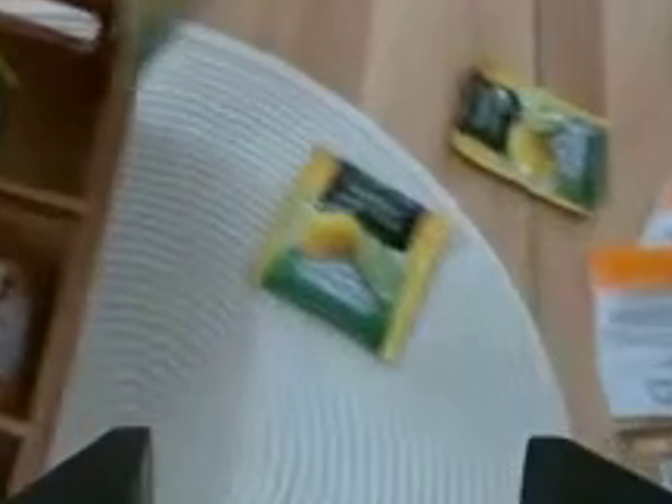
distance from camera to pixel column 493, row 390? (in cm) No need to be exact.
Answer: In this image, the depth of pixel column 493, row 390 is roughly 41cm.
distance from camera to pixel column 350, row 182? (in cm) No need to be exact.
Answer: In this image, the depth of pixel column 350, row 182 is roughly 43cm.
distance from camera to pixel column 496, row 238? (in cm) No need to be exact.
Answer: In this image, the depth of pixel column 496, row 238 is roughly 45cm.
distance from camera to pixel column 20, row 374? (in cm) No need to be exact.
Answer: In this image, the depth of pixel column 20, row 374 is roughly 31cm.
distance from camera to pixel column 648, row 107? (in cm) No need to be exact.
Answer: In this image, the depth of pixel column 648, row 107 is roughly 54cm.
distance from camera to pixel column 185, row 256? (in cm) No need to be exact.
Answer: In this image, the depth of pixel column 185, row 256 is roughly 39cm.
